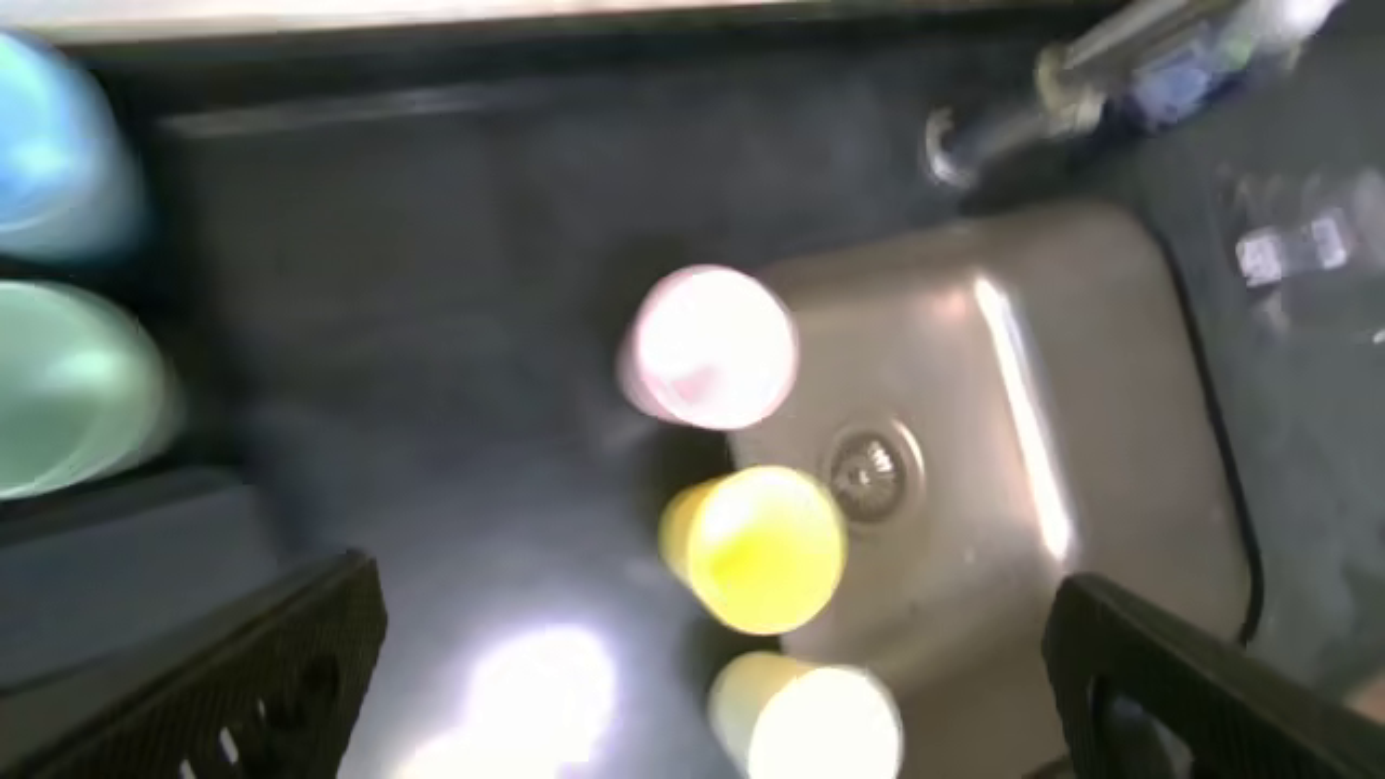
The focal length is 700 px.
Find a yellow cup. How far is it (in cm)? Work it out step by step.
Pixel: (752, 533)
Opposite edges: (705, 483), (821, 608)
Span in pixels = sqrt((821 - 705)^2 + (608 - 483)^2) = 171 px
True span: about 8.1 cm
Depth = focal length * true span / span in pixels = 700 * 8.1 / 171 = 33.2 cm
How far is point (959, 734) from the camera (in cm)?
44.7
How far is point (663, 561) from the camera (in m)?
0.398
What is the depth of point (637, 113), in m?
0.426
